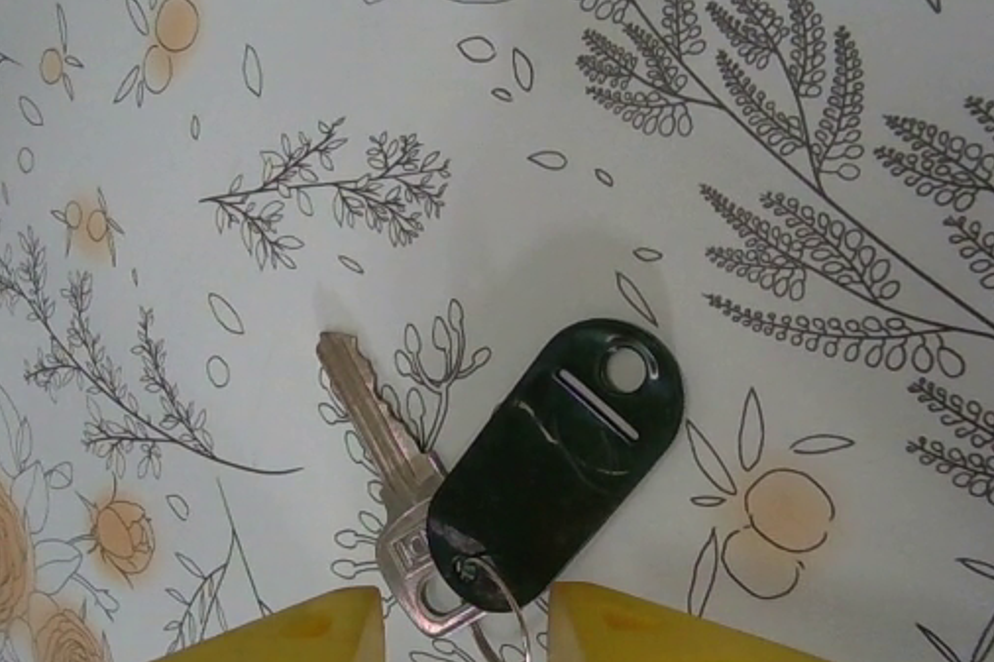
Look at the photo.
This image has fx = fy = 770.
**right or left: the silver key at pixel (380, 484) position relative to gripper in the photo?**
Left.

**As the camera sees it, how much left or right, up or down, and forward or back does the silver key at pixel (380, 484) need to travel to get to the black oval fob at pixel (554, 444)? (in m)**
0.027 metres to the right; 0.010 metres up; 0.021 metres back.

